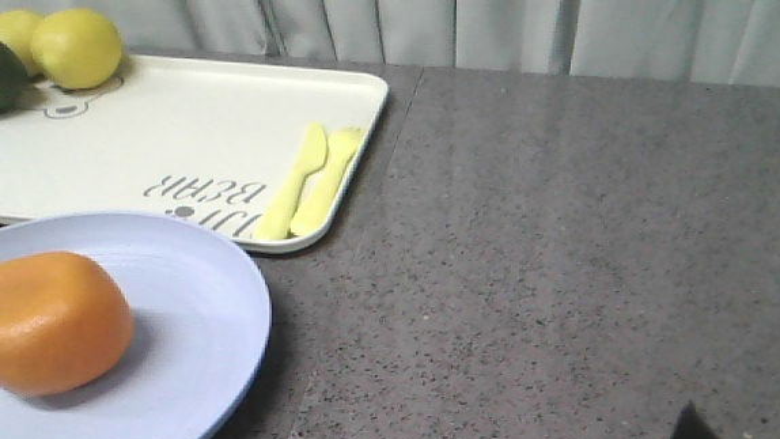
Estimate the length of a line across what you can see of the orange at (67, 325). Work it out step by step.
True span ≈ 6.9 cm
Endpoints: (67, 252), (67, 389)
Apparent span = 389 - 252 = 137 px
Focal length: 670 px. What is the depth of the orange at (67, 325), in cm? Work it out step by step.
Distance from the camera = focal length * true span / apparent span = 670 * 6.9 / 137 = 33.7 cm
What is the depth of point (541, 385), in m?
0.360
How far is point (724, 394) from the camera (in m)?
0.357
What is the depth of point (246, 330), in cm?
36.2
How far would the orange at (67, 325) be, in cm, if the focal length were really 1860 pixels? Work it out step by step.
Distance from the camera = focal length * true span / apparent span = 1860 * 6.9 / 137 = 93.7 cm
